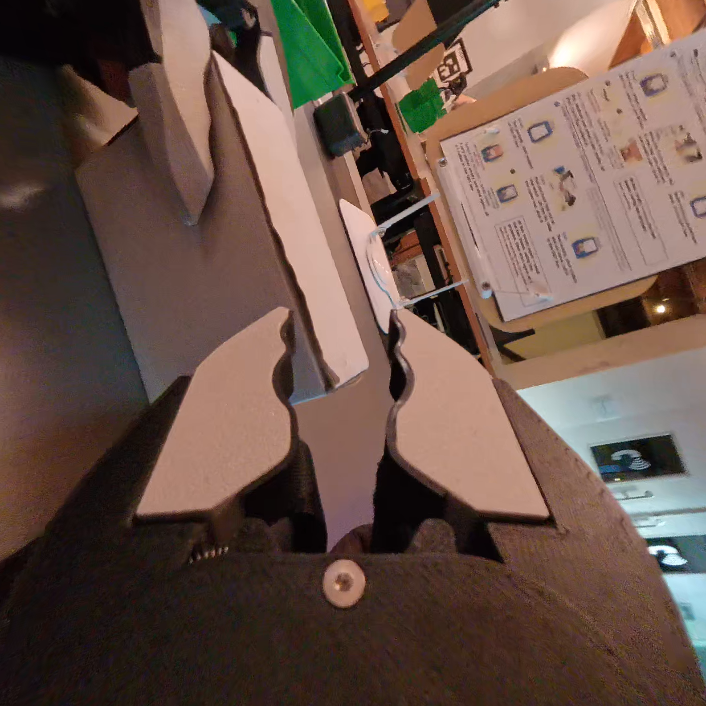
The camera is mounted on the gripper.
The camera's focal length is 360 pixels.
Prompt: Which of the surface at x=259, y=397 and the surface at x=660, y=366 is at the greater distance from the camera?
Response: surface at x=660, y=366

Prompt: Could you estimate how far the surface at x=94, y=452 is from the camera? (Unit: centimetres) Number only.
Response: 16.0

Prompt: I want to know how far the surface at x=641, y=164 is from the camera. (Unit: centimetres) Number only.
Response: 48.5

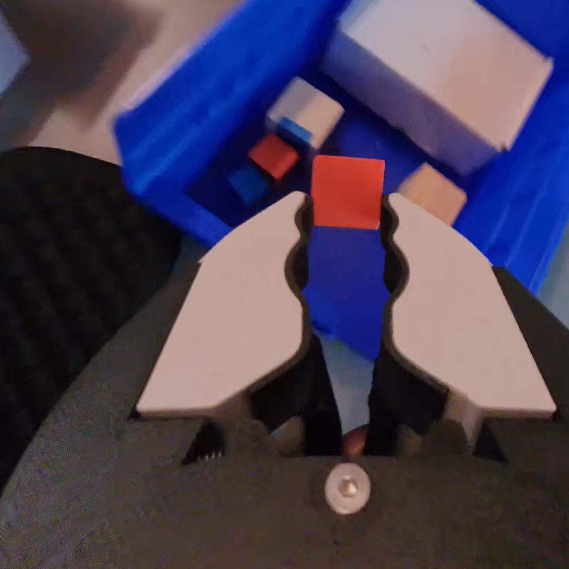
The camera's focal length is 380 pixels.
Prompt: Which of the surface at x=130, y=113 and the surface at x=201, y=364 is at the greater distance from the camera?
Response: surface at x=130, y=113

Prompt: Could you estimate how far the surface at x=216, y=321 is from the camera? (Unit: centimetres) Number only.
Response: 8.5

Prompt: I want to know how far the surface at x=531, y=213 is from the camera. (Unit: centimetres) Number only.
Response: 21.9

